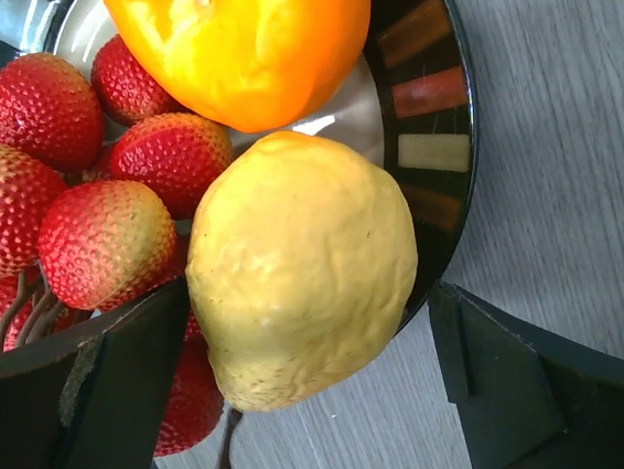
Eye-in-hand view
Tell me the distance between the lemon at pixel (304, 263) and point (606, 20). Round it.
13 cm
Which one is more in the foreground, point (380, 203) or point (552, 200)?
point (380, 203)
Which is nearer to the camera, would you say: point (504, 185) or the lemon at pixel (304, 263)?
the lemon at pixel (304, 263)
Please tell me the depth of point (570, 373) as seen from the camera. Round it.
7 cm
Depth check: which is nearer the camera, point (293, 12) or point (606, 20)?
point (293, 12)
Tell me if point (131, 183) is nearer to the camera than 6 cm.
no
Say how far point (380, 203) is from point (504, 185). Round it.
7 cm
